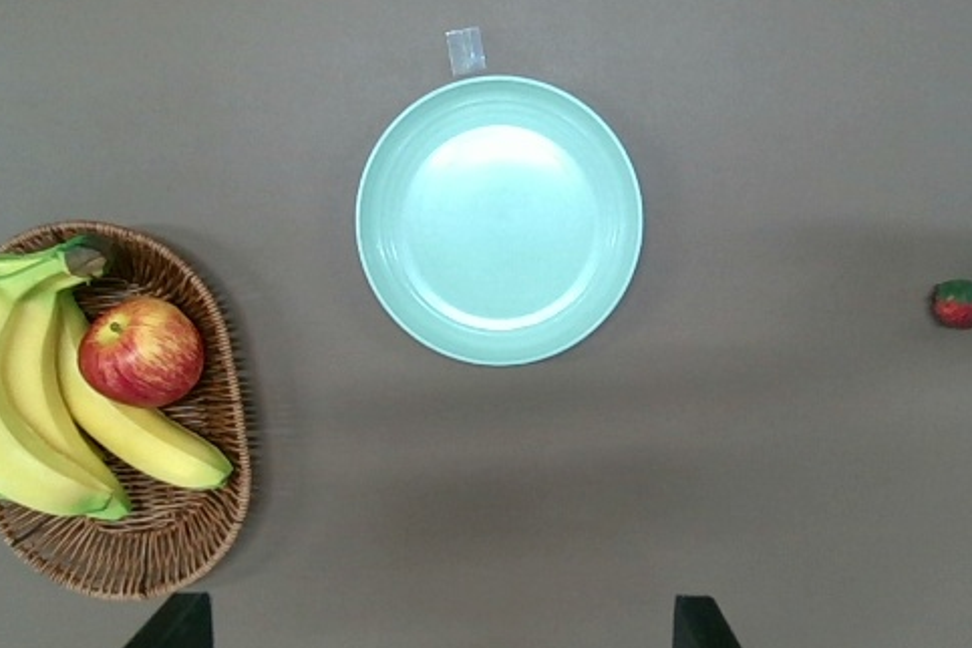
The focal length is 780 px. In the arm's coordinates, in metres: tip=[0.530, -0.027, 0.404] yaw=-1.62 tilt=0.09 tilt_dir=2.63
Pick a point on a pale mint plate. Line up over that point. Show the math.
Pale mint plate: at (500, 196)
Where the gripper would land: (503, 309)
Offset right in the picture ≈ -0.002 m
Offset up in the picture ≈ 0.080 m
Picture right, in the arm's axes = (cos(yaw), sin(yaw)) = (cos(-1.62), sin(-1.62)) = (-0.049, -0.999)
Picture up, in the arm's axes = (-sin(yaw), cos(yaw)) = (0.999, -0.049)
Move = offset right × picture right + offset up × picture up = -0.002 × (-0.049, -0.999) + 0.080 × (0.999, -0.049) = (0.080, -0.002) m
New position = tip + move = (0.530, -0.027) + (0.080, -0.002) = (0.610, -0.029) m
Length of the move = √(0.080² + (-0.002)²) = 0.080 m
Already lined up (within 0.02 m)? 0.080 ≥ 0.02, so no
